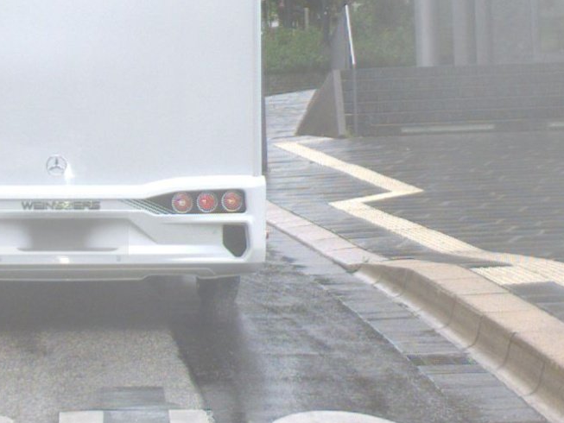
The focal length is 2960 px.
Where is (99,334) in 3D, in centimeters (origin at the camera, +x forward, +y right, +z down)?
(1599, -99, 66)

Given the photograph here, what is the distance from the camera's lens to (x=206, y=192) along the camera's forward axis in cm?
1560

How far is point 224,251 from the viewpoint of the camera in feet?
51.5

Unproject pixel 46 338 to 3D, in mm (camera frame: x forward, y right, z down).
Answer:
(15602, -1243, 666)

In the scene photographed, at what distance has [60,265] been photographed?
51.0ft

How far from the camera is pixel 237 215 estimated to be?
15.6 metres

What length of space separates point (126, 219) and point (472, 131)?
2489 cm

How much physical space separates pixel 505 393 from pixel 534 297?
8.96 feet

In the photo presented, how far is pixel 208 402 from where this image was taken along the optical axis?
12.9m

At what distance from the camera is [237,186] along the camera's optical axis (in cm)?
1565

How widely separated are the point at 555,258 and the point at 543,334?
5.10 m

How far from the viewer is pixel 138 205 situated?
1559cm

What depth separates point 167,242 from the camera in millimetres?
15637

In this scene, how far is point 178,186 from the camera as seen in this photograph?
15.7 meters

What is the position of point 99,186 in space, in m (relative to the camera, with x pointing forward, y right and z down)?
(15.63, -0.97, -0.13)

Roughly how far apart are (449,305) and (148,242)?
2305 mm

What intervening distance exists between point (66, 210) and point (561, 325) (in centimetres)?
275
